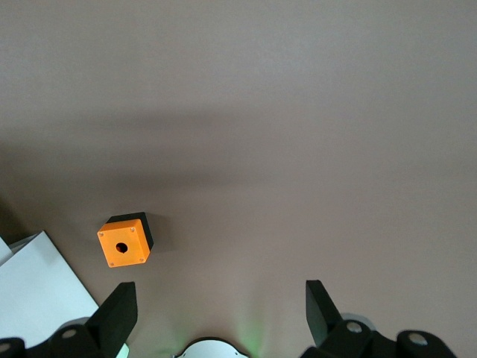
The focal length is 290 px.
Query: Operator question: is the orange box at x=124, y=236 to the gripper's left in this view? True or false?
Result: True.
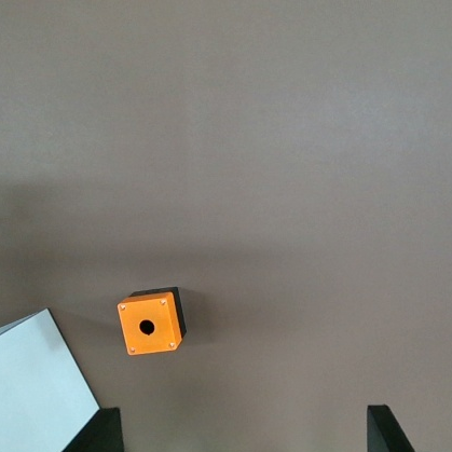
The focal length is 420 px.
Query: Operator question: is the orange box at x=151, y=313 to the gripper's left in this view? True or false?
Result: True.
